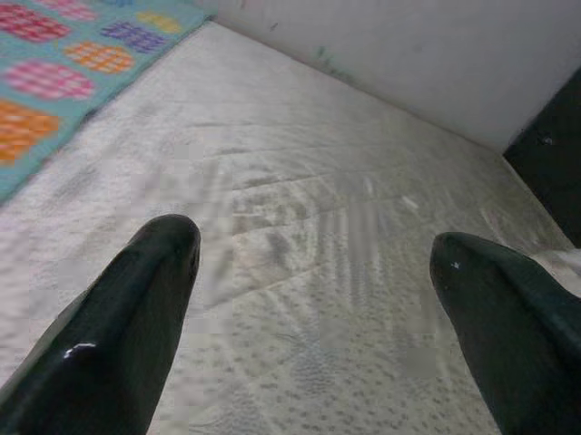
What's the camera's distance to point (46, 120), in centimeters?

About 55.3 cm

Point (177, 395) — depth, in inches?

About 13.9 in

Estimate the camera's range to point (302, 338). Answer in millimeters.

About 457 mm

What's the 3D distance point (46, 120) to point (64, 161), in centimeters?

About 9.4 cm

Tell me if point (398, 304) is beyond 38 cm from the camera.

Yes

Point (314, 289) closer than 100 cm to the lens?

Yes

